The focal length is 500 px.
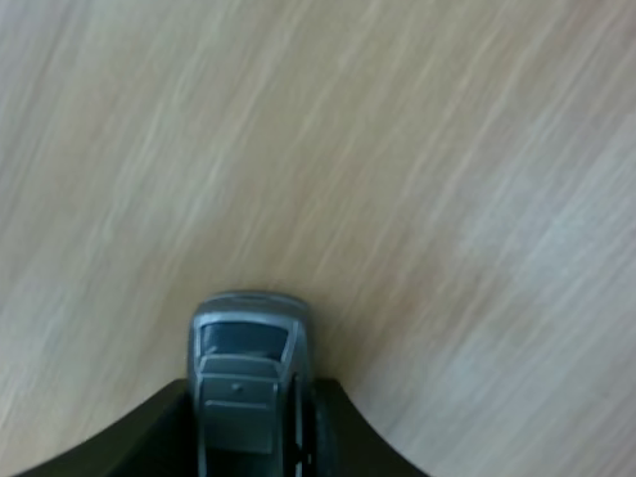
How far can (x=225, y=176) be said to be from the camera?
111 mm

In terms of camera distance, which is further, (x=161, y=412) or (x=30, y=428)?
(x=30, y=428)

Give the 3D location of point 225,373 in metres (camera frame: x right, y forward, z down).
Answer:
(-0.019, 0.098, 0.027)

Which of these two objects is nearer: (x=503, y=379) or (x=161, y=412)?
(x=161, y=412)

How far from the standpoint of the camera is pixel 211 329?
0.330 feet

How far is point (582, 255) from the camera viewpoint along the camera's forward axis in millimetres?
112

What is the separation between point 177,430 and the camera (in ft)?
0.317

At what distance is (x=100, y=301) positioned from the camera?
4.67 inches

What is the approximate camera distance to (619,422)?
0.395 ft

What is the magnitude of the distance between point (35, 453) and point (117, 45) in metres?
0.107

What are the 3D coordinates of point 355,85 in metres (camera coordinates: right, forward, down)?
(0.008, 0.105, -0.032)

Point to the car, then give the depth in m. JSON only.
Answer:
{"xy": [242, 433], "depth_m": 0.099}

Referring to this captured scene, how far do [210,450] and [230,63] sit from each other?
80 mm

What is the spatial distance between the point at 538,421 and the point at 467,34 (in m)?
0.092

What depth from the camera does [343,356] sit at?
119mm

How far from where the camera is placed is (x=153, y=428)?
8.6 cm

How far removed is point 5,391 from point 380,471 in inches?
4.17
